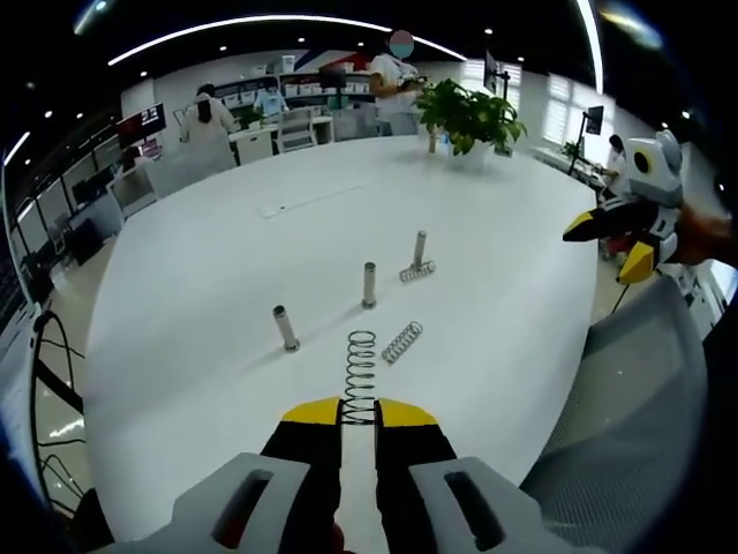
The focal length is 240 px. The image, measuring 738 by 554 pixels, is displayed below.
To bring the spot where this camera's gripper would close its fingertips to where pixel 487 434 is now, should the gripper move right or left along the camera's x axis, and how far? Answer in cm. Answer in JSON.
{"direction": "right", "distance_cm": 10.9}

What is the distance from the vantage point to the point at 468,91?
0.55 m

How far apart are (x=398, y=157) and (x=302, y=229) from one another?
60.5 cm

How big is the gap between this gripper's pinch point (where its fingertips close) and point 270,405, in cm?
13.0

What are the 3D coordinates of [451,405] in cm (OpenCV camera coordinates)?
(8.2, 10.8, 19.6)

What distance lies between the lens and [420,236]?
0.976ft

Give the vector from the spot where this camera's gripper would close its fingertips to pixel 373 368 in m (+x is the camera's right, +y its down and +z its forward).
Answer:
(0.006, 0.019, 0.112)

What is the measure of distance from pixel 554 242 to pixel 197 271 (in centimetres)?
70.1

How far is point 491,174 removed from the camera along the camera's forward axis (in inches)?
29.09

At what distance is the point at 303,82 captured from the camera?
3.84 metres

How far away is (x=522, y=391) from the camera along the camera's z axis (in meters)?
0.20

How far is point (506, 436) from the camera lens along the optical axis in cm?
16.5

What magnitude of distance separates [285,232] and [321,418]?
380 mm

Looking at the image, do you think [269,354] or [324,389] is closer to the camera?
[324,389]

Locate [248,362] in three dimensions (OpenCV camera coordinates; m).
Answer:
(-0.120, 0.078, 0.228)

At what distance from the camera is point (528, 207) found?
536 millimetres

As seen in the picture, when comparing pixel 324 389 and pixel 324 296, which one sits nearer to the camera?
pixel 324 389

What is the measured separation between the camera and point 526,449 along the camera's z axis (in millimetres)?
151

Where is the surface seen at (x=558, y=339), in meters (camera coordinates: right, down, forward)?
(0.255, 0.067, 0.236)

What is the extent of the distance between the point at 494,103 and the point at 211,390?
3.077ft

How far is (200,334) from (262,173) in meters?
0.66

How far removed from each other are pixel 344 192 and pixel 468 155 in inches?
19.01

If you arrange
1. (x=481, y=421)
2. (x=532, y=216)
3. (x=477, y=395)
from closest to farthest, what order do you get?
(x=481, y=421) → (x=477, y=395) → (x=532, y=216)

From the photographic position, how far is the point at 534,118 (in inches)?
123.33

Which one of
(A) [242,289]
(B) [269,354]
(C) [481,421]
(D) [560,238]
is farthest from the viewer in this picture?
(D) [560,238]

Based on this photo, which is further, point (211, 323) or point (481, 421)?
point (211, 323)

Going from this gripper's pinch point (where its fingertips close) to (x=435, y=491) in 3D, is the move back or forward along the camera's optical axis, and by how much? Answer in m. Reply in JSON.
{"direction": "back", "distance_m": 0.071}
